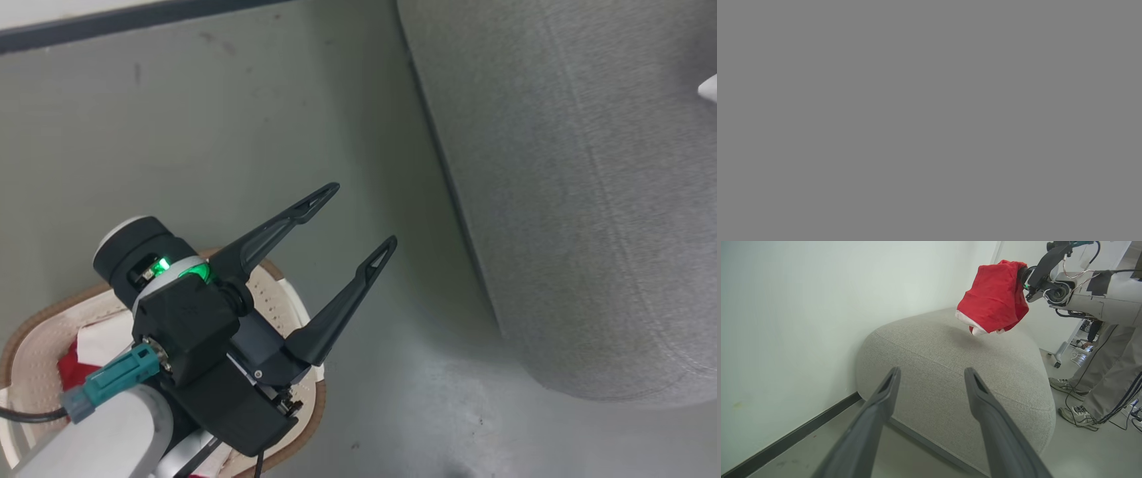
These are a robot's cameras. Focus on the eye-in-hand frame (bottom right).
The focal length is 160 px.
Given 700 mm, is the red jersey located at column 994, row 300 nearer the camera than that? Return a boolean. true
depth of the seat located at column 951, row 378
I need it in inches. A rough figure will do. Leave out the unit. 15
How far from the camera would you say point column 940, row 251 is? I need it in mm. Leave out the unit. 659
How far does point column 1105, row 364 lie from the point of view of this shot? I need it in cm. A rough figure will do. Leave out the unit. 90
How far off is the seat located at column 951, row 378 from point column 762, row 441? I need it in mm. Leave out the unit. 490
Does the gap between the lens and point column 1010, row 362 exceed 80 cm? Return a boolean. false
